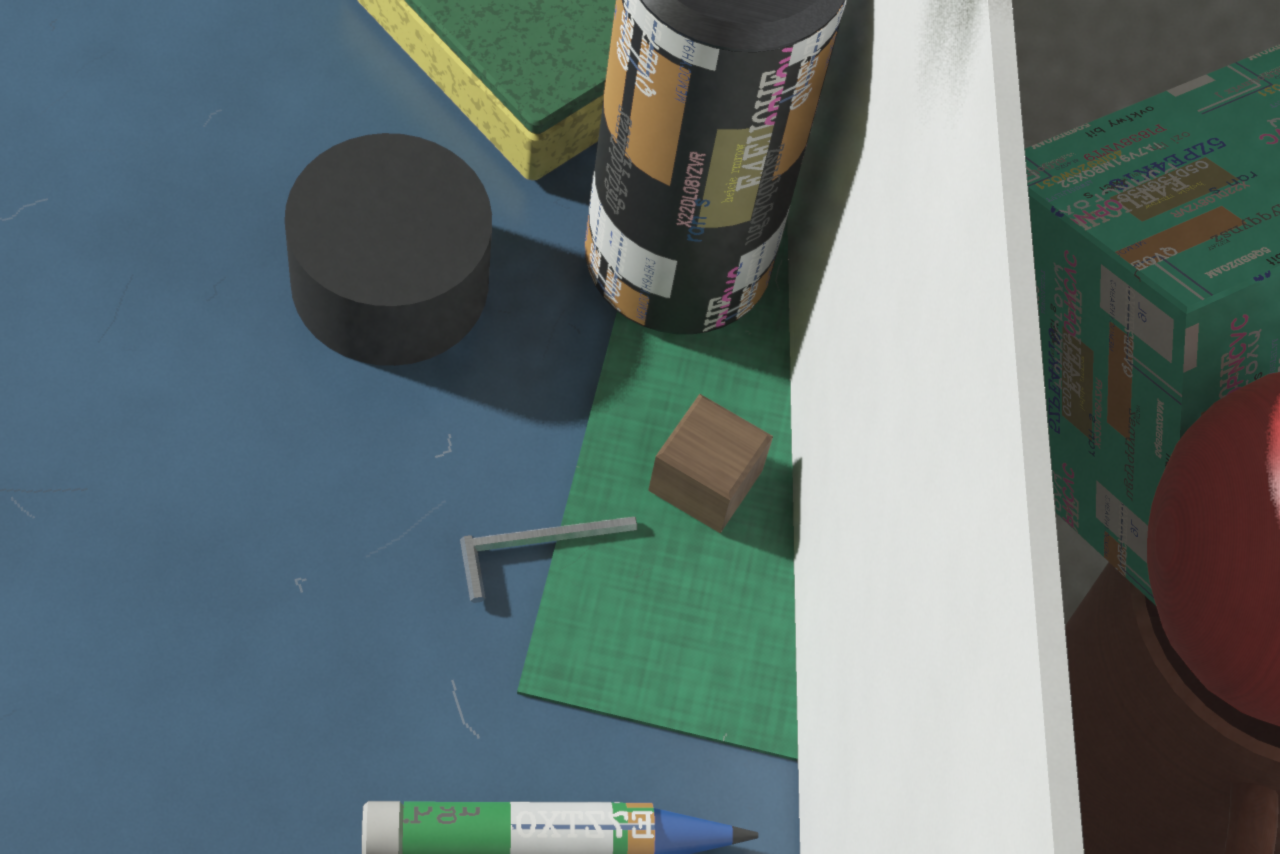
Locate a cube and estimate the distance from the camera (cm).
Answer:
(709,463), 55.5 cm

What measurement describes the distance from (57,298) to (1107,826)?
309mm

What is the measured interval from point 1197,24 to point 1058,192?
0.191 metres

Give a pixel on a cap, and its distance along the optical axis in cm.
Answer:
[388, 248], 56.8 cm

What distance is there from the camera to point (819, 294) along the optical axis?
0.552 meters

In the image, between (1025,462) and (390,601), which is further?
(390,601)

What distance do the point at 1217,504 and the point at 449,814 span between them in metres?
0.217

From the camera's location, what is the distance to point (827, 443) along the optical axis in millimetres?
526

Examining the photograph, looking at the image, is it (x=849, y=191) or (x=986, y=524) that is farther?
(x=849, y=191)

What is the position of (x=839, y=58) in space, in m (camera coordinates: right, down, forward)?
(0.050, -0.093, 0.542)

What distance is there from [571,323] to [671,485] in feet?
0.207

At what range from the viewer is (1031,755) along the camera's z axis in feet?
1.055

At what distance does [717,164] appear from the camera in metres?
0.522

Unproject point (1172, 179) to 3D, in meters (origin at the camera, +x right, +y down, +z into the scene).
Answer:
(0.104, -0.049, 0.423)

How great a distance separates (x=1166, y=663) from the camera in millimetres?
454

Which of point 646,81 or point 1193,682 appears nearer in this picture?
point 646,81

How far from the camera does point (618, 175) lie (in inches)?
21.51

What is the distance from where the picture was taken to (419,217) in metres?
0.573

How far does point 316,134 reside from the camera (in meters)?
0.621
